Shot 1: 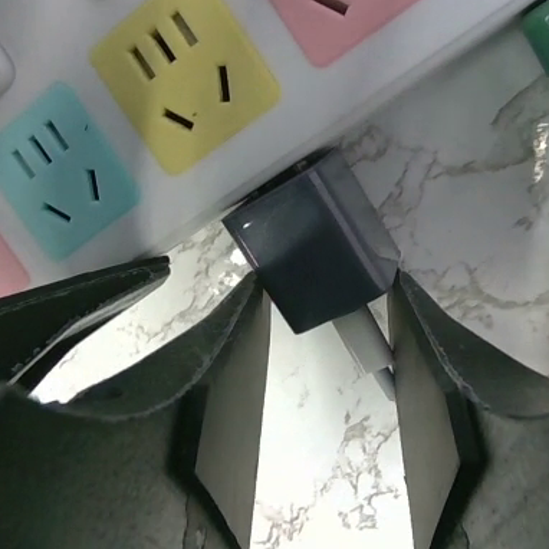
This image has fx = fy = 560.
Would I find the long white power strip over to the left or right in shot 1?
left
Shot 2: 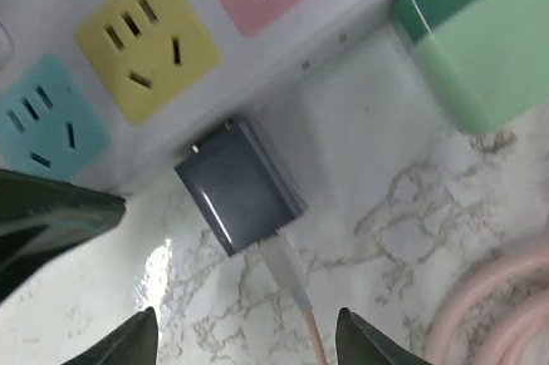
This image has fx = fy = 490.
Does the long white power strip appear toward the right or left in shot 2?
left
